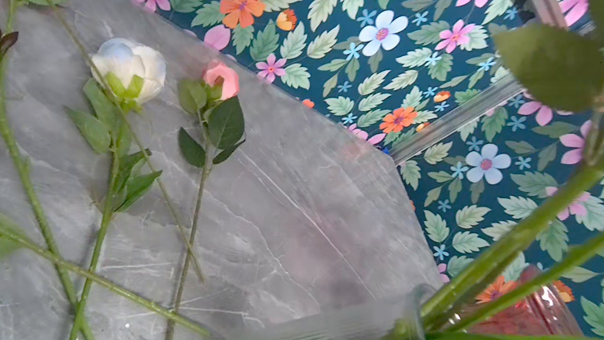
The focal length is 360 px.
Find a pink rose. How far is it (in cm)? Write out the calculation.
Pixel: (217, 74)
Opposite edges: (209, 66), (237, 94)
Apparent size = sqrt((237 - 209)**2 + (94 - 66)**2) = 40 px
True size ~ 5.0 cm
Distance from the camera = focal length * true size / apparent size = 360 * 5.0 / 40 = 45.0 cm
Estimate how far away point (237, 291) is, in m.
0.374
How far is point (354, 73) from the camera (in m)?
0.708
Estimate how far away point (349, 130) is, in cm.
85.4
